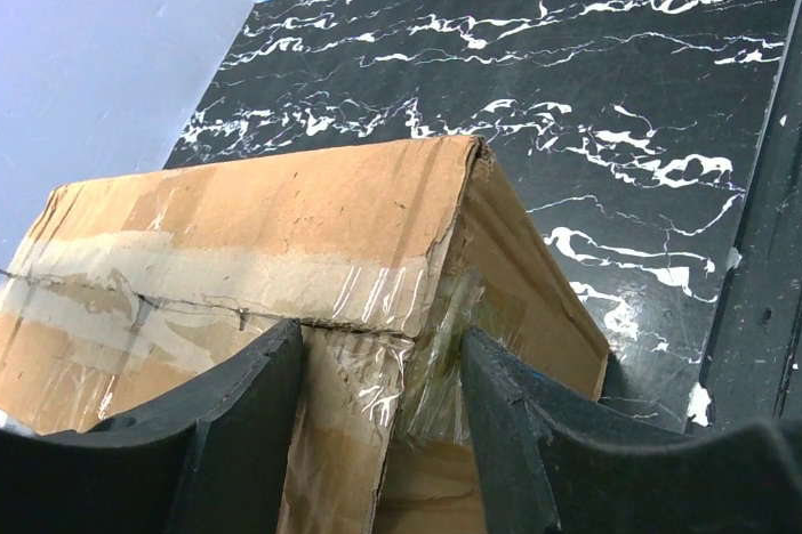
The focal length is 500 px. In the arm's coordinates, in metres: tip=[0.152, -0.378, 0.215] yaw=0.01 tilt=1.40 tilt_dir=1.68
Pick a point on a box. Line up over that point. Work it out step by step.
Box: pixel (370, 241)
Spot straight below the gripper: (379, 336)
Error right in the image ≈ 0.007 m
Error up in the image ≈ 0.022 m
Image right, in the arm's axes = (cos(yaw), sin(yaw)) = (cos(0.01), sin(0.01)) = (1.000, 0.010)
Image up, in the arm's axes = (-sin(yaw), cos(yaw)) = (-0.010, 1.000)
Move = error right × image right + error up × image up = 0.007 × (1.000, 0.010) + 0.022 × (-0.010, 1.000) = (0.007, 0.022) m
Target = tip + move = (0.152, -0.378) + (0.007, 0.022) = (0.159, -0.356) m
Length of the move = √(0.007² + 0.022²) = 0.023 m
Lined up already (within 0.02 m)? 0.023 ≥ 0.02, so no
